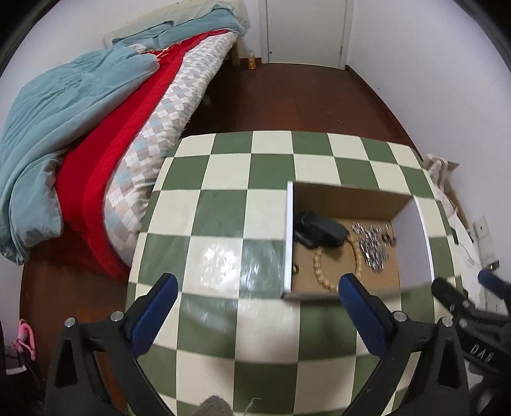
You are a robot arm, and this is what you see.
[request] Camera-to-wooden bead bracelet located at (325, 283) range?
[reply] about 223 mm
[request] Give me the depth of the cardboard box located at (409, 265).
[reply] about 200 mm
